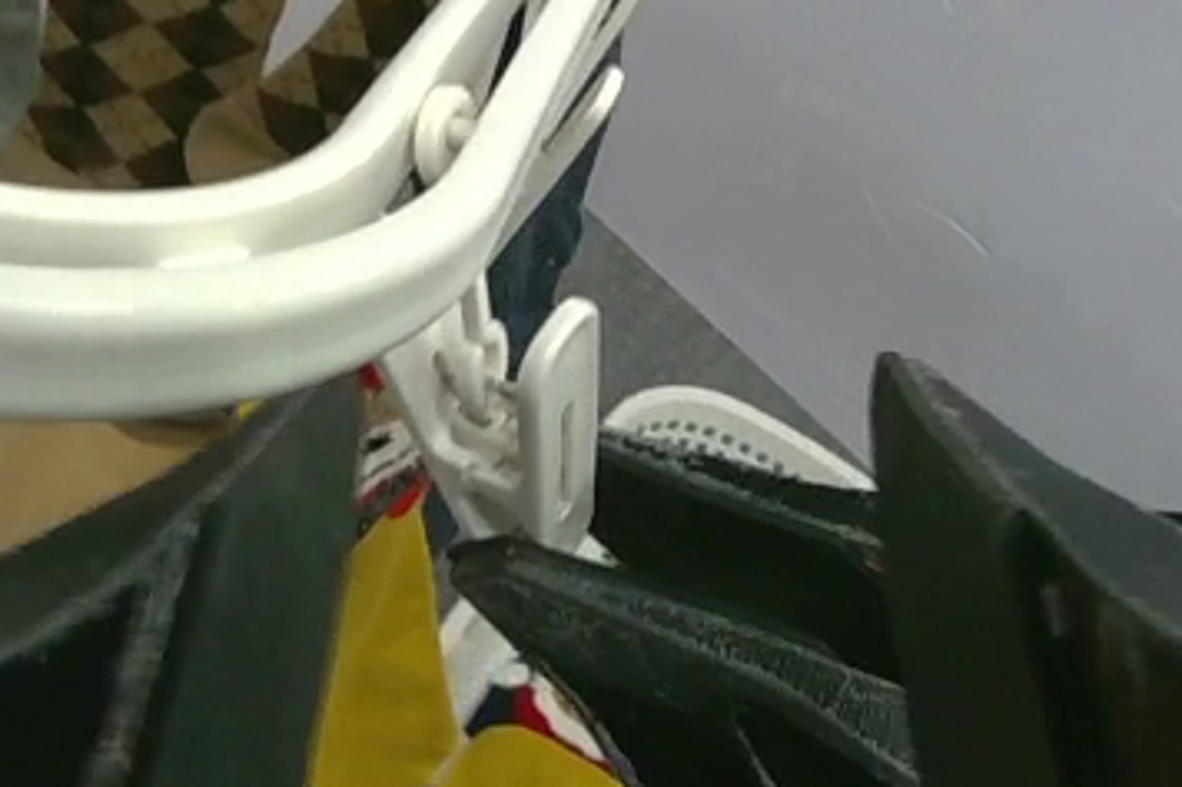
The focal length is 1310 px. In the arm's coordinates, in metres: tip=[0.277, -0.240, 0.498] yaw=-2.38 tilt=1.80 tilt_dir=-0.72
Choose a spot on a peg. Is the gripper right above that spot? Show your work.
Peg: pixel (549, 410)
Going straight down, the gripper lands at: (542, 539)
Offset right in the picture ≈ -0.006 m
Offset up in the picture ≈ 0.001 m
Picture right, in the arm's axes = (cos(yaw), sin(yaw)) = (cos(-2.38), sin(-2.38)) = (-0.724, -0.690)
Picture up, in the arm's axes = (-sin(yaw), cos(yaw)) = (0.690, -0.724)
Move = offset right × picture right + offset up × picture up = -0.006 × (-0.724, -0.690) + 0.001 × (0.690, -0.724) = (0.005, 0.003) m
Target = tip + move = (0.277, -0.240) + (0.005, 0.003) = (0.282, -0.237) m
Length of the move = √(0.005² + 0.003²) = 0.006 m
Lined up (within 0.02 m)? 0.006 < 0.02, so yes
